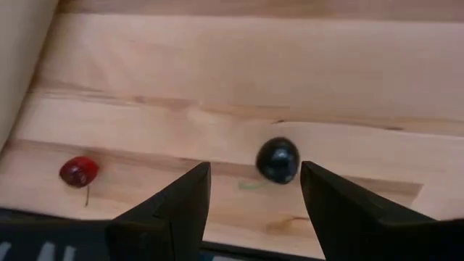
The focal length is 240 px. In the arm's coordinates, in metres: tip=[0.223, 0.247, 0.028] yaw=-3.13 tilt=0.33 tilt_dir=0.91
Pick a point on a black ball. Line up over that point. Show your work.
Black ball: pixel (278, 159)
Going straight down, the gripper lands at: (268, 126)
Gap right in the image ~ 0.008 m
Gap up in the image ~ -0.009 m
Image right, in the arm's axes = (cos(yaw), sin(yaw)) = (cos(-3.13), sin(-3.13)) = (-1.000, -0.012)
Image up, in the arm's axes = (-sin(yaw), cos(yaw)) = (0.012, -1.000)
Move = gap right * image right + gap up * image up = 0.008 * (-1.000, -0.012) + (-0.009) * (0.012, -1.000) = (-0.008, 0.009) m
New position = tip + move = (0.223, 0.247) + (-0.008, 0.009) = (0.215, 0.256) m
Length of the move = sqrt((-0.008)**2 + 0.009**2) = 0.012 m
Lined up to begin with (within 0.02 m)? 0.012 < 0.02, so yes
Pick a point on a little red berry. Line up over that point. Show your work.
Little red berry: pixel (80, 170)
Going straight down, the gripper lands at: (268, 126)
Gap right in the image ~ -0.127 m
Gap up in the image ~ -0.040 m
Image right, in the arm's axes = (cos(yaw), sin(yaw)) = (cos(-3.13), sin(-3.13)) = (-1.000, -0.012)
Image up, in the arm's axes = (-sin(yaw), cos(yaw)) = (0.012, -1.000)
Move = gap right * image right + gap up * image up = -0.127 * (-1.000, -0.012) + (-0.040) * (0.012, -1.000) = (0.127, 0.042) m
New position = tip + move = (0.223, 0.247) + (0.127, 0.042) = (0.350, 0.289) m
Length of the move = sqrt(0.127**2 + 0.042**2) = 0.134 m
Lined up to begin with (within 0.02 m)? 0.134 >= 0.02, so no
